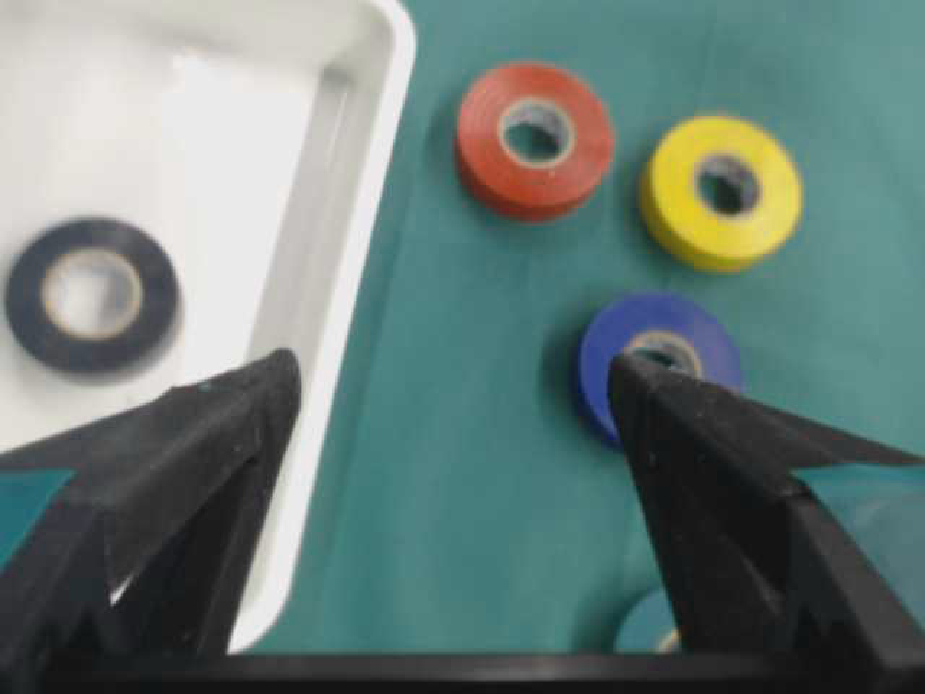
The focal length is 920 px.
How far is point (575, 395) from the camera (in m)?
0.410
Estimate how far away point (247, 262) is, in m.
0.407
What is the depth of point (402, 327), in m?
0.412
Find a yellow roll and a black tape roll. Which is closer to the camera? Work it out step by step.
Yellow roll: at (730, 151), depth ≈ 44.5 cm
Black tape roll: at (55, 346), depth ≈ 36.2 cm
Comparison: 36.2 < 44.5
Closer: black tape roll
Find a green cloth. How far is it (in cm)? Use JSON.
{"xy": [477, 521], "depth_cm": 39.3}
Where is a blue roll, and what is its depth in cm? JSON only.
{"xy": [667, 328], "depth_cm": 41.2}
